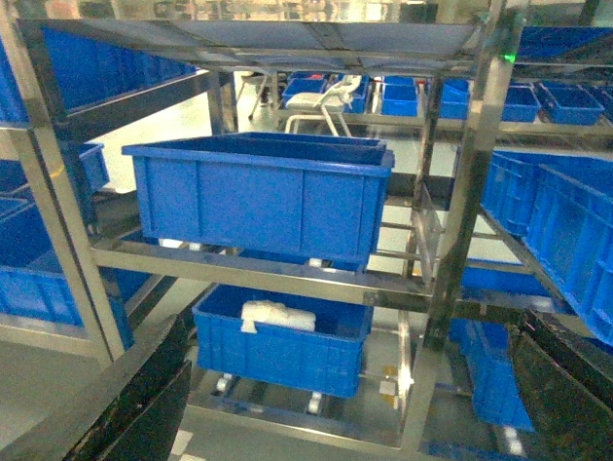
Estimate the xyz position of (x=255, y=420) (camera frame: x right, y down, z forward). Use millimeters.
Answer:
(-115, 427, 875)

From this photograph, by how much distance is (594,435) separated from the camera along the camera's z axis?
0.239 feet

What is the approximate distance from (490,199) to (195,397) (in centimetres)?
92.2

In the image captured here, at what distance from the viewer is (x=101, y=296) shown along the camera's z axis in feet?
2.595

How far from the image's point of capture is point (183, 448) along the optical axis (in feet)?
3.580

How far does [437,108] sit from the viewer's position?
1.145 metres

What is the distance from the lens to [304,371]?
0.922 metres

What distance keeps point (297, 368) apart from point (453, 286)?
1.584 feet

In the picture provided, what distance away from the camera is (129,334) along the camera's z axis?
0.878m

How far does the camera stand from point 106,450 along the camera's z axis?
0.068m

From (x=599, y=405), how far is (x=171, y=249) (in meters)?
0.723

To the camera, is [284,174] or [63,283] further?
[63,283]

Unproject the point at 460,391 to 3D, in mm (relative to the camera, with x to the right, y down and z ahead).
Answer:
(439, 459, 1098)

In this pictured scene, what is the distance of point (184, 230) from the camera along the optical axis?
0.733m

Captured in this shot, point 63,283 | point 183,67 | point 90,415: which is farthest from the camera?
point 183,67

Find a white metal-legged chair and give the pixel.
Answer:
[334,103]

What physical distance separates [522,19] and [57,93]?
66.7cm
